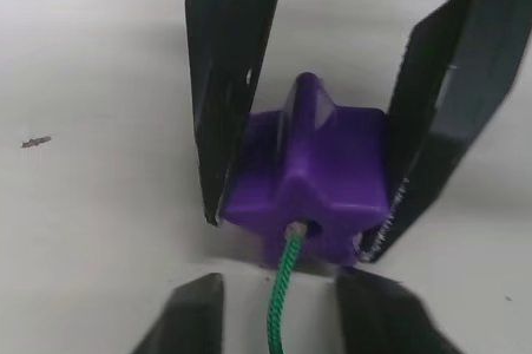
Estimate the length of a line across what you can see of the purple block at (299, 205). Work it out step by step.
Physical size ≈ 3.5 cm
Edge pixels: (269, 263), (351, 108)
Apparent size = √((351 − 269)² + (263 − 108)²) = 175 px
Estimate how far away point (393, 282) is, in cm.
8.6
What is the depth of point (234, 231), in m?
0.110
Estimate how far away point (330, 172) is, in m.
0.085
